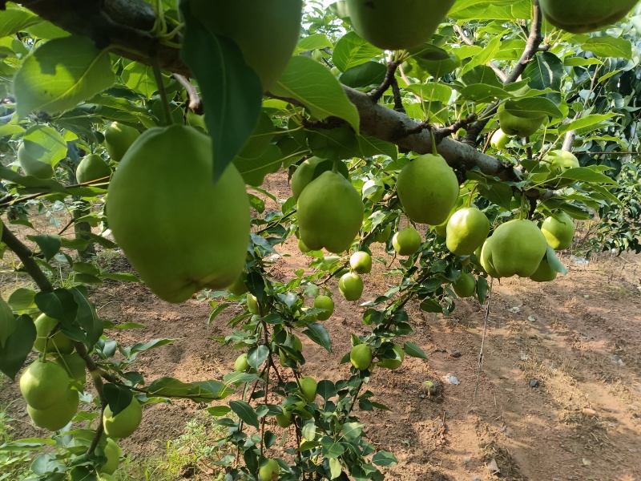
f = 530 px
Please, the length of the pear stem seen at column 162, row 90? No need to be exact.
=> Approx. 4 centimeters.
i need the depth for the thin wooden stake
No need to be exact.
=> Approx. 165 centimeters.
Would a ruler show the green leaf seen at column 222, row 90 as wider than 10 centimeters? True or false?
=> False.
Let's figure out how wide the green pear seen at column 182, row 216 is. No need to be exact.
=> Approx. 8 centimeters.
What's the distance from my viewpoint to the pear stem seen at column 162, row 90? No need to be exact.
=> Approx. 31 centimeters.
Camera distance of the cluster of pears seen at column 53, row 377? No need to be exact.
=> Approx. 78 centimeters.
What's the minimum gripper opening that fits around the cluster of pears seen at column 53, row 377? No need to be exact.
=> Approx. 10 centimeters.
